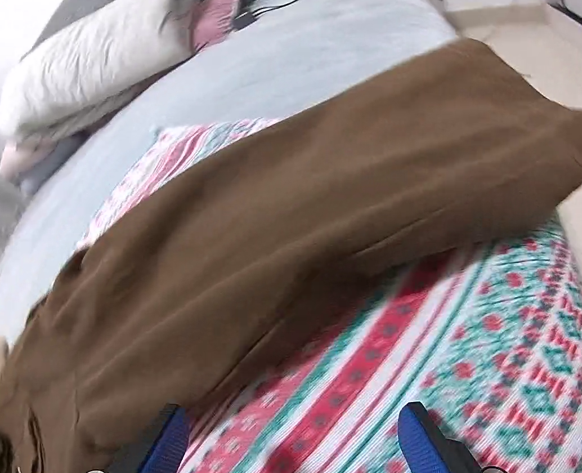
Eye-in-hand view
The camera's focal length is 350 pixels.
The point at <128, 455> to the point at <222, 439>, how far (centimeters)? ~7.4 cm
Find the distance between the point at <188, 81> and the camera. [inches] ~27.5 in
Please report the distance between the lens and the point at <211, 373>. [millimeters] ~141 mm
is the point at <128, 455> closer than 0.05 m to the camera no
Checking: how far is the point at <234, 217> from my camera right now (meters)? ~0.182 m
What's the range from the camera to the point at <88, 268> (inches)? ~8.8 in
